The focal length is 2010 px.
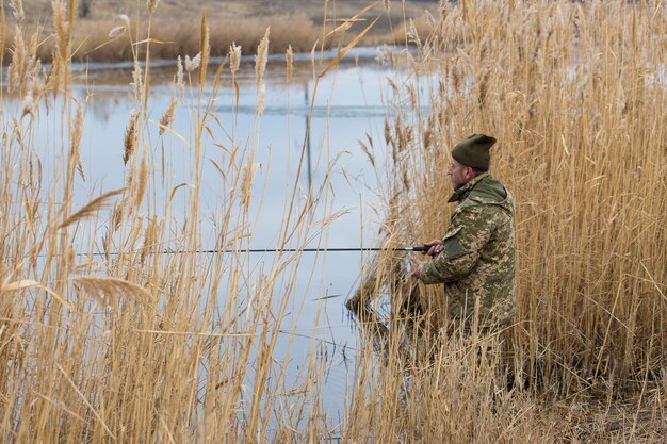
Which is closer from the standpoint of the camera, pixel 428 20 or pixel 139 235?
pixel 139 235

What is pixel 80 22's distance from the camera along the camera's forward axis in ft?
139

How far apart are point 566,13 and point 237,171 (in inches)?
208

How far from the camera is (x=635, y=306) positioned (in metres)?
8.68

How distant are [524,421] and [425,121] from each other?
428 centimetres

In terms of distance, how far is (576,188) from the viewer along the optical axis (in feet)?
29.3

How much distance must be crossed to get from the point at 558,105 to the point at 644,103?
0.45 meters

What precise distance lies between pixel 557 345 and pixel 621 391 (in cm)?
42

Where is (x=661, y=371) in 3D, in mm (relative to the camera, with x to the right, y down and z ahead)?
(1360, 619, 8359)

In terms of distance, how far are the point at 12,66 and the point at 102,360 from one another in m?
0.76

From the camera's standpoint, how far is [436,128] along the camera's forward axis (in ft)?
34.8

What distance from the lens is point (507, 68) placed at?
32.7 ft

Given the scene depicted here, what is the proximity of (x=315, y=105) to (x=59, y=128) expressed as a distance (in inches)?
405

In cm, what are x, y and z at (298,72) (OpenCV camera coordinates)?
(-68, -291, 3931)

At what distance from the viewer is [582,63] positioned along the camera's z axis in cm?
975

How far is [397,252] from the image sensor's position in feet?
38.6

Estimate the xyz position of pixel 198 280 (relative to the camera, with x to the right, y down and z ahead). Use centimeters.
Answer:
(-37, 16, 547)

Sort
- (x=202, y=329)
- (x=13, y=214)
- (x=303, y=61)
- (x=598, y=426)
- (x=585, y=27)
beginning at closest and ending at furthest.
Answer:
(x=202, y=329), (x=13, y=214), (x=598, y=426), (x=585, y=27), (x=303, y=61)

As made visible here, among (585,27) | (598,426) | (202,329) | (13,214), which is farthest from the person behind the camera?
(585,27)

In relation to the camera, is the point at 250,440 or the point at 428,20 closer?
the point at 250,440

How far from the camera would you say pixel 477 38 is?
959 cm

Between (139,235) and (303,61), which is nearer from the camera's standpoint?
(139,235)

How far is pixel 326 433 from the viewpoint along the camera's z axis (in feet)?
20.8
